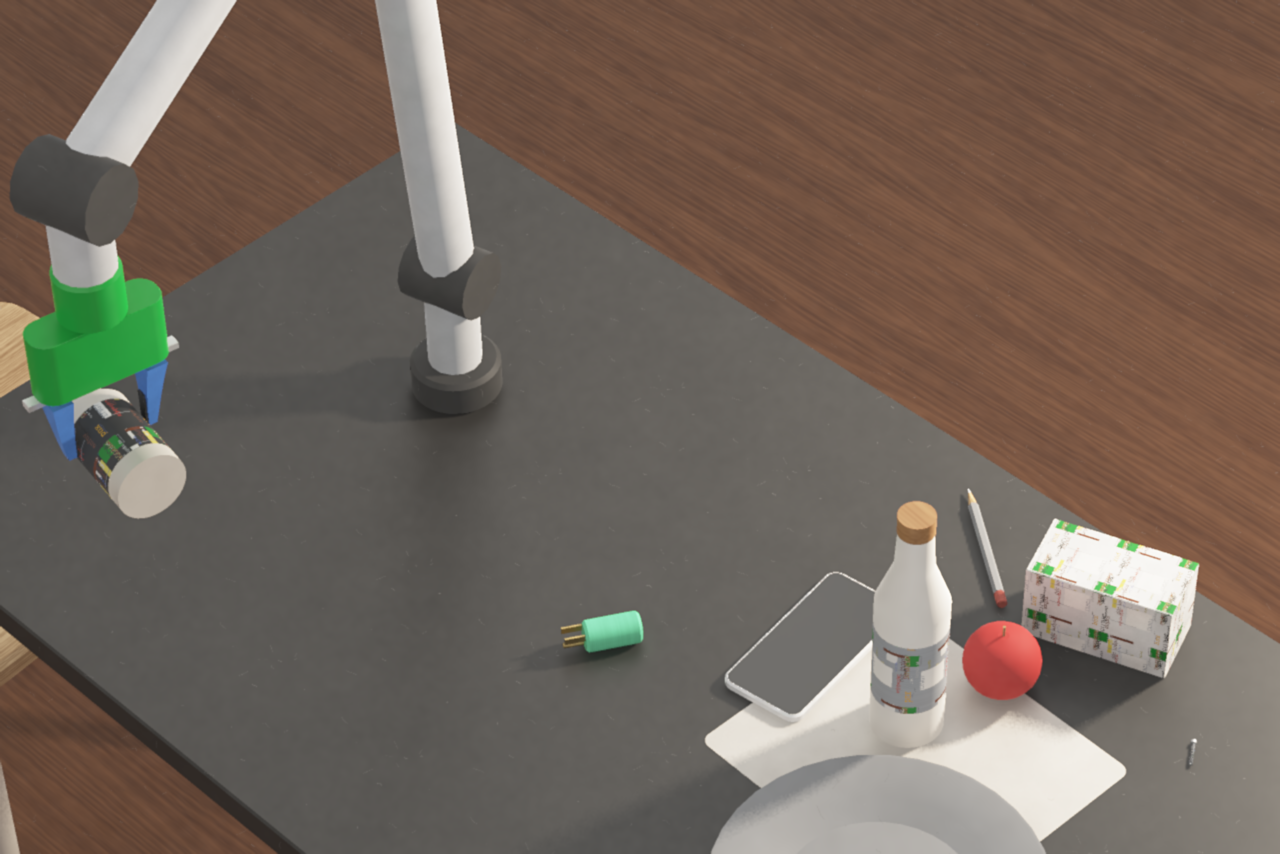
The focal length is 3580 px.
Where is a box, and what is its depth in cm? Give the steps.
Location: (1109, 597)
Opposite edges: (1026, 572), (1190, 623)
Apparent size = sqrt((1190 - 1026)**2 + (623 - 572)**2) = 172 px
Real size ~ 14.1 cm
Depth = focal length * real size / apparent size = 3580 * 14.1 / 172 = 293.5 cm
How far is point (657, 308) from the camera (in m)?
3.238
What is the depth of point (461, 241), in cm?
302.3
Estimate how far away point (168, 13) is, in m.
2.543
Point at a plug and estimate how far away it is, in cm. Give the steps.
Location: (606, 632)
Opposite edges: (564, 640), (641, 625)
Apparent size = sqrt((641 - 564)**2 + (640 - 625)**2) = 78 px
Real size ~ 6.4 cm
Depth = focal length * real size / apparent size = 3580 * 6.4 / 78 = 293.7 cm
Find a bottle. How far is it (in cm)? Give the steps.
Location: (910, 637)
Opposite edges: (873, 622), (949, 626)
Apparent size = sqrt((949 - 873)**2 + (626 - 622)**2) = 76 px
Real size ~ 5.9 cm
Depth = focal length * real size / apparent size = 3580 * 5.9 / 76 = 277.9 cm
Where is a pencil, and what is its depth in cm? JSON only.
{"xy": [986, 552], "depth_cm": 299.4}
